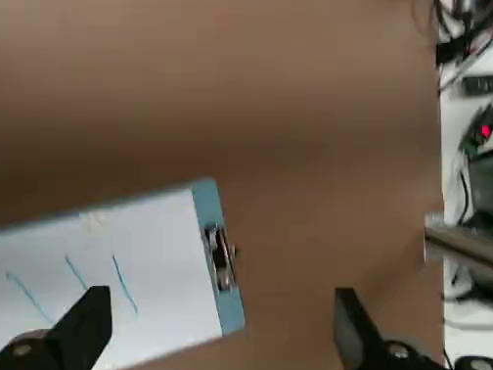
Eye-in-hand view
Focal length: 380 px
the paper at (16, 279) sideways distance from gripper	left by 10.8 in
the paper at (16, 279) offset from the gripper tips along pointing direction	11.1 in
